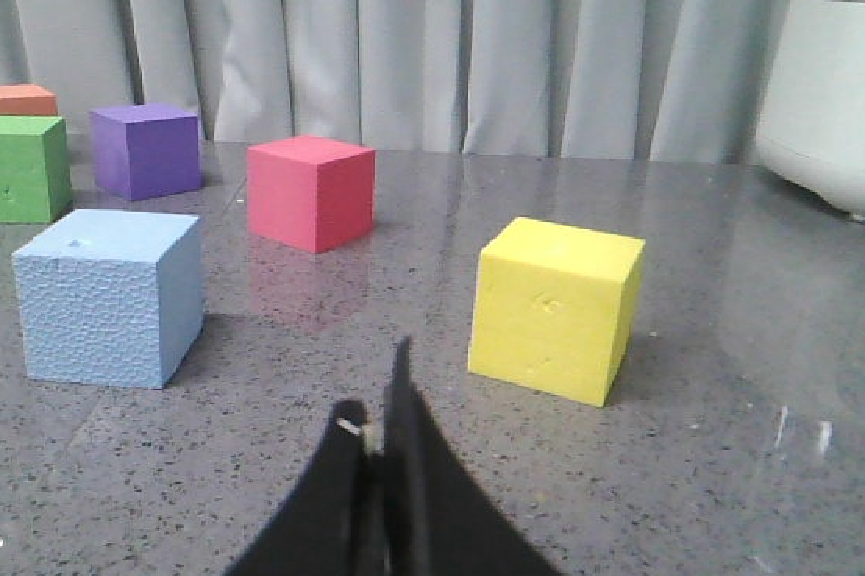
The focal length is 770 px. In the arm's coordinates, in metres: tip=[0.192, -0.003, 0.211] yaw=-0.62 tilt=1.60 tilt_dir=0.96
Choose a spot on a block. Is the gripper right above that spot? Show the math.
Block: pixel (556, 286)
Going straight down, the gripper lands: below the image
Gap right in the image ≈ 0.075 m
Gap up in the image ≈ 0.202 m
Image right, in the arm's axes = (cos(yaw), sin(yaw)) = (cos(-0.62), sin(-0.62)) = (0.814, -0.581)
Image up, in the arm's axes = (-sin(yaw), cos(yaw)) = (0.581, 0.814)
Move = gap right * image right + gap up * image up = 0.075 * (0.814, -0.581) + 0.202 * (0.581, 0.814) = (0.178, 0.121) m
New position = tip + move = (0.192, -0.003) + (0.178, 0.121) = (0.370, 0.118) m
Length of the move = sqrt(0.178^2 + 0.121^2) = 0.215 m
Lined up (within 0.02 m)? 0.215 >= 0.02, so no
